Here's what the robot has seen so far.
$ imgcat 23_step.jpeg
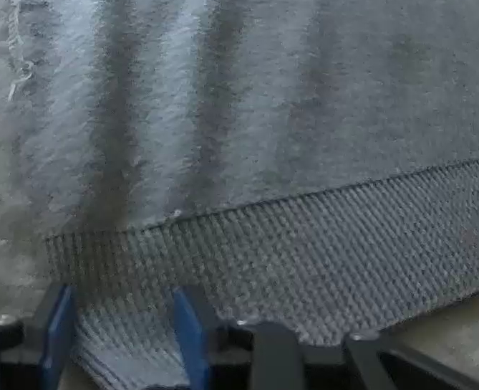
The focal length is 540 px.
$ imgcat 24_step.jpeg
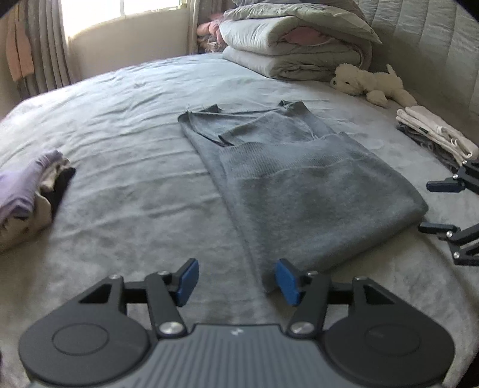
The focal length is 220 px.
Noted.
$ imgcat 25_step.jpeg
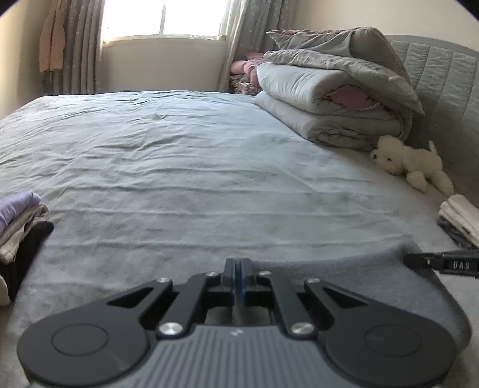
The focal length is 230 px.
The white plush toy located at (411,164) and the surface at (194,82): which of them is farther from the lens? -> The surface at (194,82) is the farther one.
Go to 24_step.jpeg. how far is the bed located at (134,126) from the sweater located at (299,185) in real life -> Around 35.9 cm.
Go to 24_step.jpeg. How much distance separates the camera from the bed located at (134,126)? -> Estimated at 40.5 cm.
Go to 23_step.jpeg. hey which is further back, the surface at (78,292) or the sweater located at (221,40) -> The more distant is the sweater located at (221,40).
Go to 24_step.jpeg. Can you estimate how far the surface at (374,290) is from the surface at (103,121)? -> It's about 57.9 cm.
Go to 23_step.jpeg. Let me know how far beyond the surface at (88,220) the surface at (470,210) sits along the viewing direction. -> About 4.6 cm.
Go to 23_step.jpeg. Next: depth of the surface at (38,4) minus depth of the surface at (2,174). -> The surface at (38,4) sits 7.9 cm further back.
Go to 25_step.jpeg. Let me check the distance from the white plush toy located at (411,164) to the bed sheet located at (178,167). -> About 63.4 cm apart.
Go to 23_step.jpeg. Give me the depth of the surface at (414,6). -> The depth is 35.6 cm.
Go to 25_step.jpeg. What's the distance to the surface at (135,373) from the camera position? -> The camera is 3.6 cm from the surface at (135,373).
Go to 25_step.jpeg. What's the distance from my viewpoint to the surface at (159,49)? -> Depth: 186.3 cm.
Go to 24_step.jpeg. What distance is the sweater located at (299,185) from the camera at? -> About 23.1 cm from the camera.
